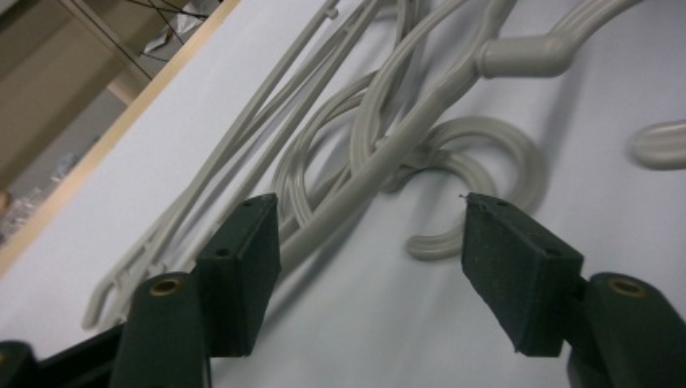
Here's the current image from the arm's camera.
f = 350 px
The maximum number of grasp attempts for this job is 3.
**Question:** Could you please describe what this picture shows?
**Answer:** Several grey plastic hangers lie tangled on a white surface, with the two dark jaws of a gripper in the foreground.

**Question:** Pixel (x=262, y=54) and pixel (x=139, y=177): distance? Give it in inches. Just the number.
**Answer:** 6.7

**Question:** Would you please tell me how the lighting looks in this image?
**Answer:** Soft and somewhat dim

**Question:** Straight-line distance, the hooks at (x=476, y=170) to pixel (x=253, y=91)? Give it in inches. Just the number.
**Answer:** 8.7

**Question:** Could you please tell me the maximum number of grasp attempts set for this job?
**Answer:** 3 attempts

